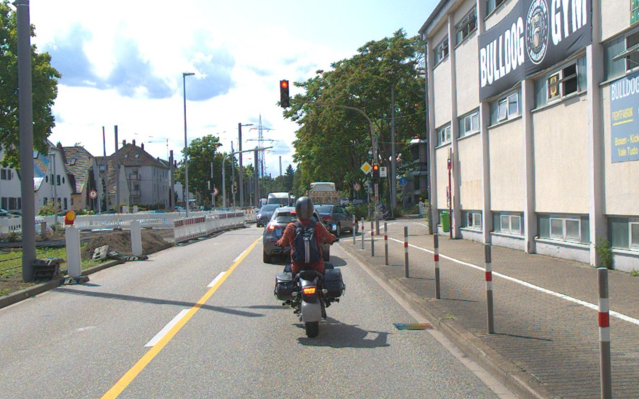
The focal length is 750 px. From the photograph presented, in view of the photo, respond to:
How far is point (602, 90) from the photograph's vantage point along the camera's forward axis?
14.9 metres

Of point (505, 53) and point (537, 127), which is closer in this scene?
point (537, 127)

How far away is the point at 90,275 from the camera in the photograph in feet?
60.4

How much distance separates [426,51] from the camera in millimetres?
32232

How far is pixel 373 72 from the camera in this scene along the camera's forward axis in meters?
65.2

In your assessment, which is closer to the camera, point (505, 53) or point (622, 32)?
point (622, 32)

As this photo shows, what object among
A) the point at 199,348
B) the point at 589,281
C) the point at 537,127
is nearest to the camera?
the point at 199,348

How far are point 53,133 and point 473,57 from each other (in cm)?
2508

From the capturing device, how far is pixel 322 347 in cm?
845

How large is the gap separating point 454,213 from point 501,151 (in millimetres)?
5917

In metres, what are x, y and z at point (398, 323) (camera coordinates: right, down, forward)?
(1.08, 1.61, 10.26)

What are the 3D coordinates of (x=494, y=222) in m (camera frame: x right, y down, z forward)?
(5.43, 0.68, 23.50)

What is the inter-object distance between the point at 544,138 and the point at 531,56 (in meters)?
2.00

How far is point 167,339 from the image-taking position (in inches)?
349

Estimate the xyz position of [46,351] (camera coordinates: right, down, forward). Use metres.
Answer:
(-3.12, 1.65, 8.56)

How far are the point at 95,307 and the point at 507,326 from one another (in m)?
6.89

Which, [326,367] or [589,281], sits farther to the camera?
[589,281]

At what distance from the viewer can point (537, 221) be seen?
63.1 feet

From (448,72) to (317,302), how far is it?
21.8 m

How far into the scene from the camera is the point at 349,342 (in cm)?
872

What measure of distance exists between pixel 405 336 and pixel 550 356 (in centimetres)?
225

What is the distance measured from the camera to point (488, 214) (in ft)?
77.2

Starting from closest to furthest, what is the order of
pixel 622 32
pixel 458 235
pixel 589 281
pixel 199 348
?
pixel 199 348
pixel 589 281
pixel 622 32
pixel 458 235
